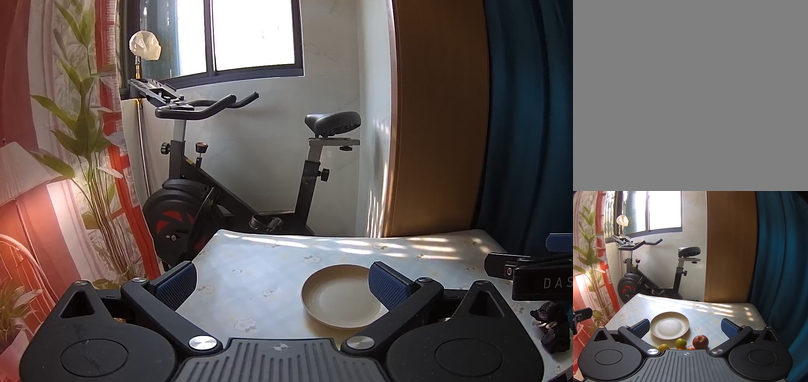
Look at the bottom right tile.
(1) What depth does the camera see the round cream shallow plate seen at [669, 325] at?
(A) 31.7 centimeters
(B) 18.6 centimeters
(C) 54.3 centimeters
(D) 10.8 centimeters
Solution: (C) 54.3 centimeters
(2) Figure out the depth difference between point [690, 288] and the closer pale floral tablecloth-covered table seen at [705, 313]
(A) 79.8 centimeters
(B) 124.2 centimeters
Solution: (A) 79.8 centimeters
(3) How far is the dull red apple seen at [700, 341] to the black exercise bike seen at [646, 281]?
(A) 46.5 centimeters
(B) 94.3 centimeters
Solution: (B) 94.3 centimeters
